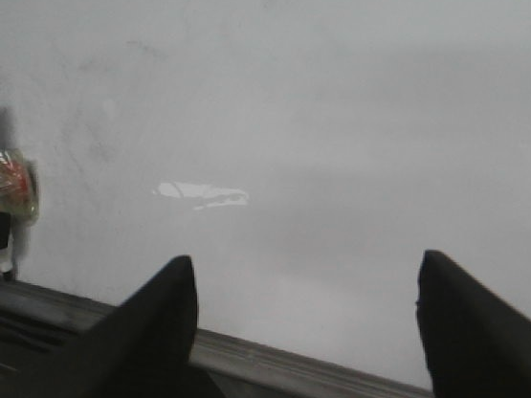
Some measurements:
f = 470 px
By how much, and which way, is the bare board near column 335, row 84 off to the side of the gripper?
1.4 cm to the right
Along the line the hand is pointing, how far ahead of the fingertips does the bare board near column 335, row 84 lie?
~12.7 cm
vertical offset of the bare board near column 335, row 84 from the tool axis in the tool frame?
2.5 cm up
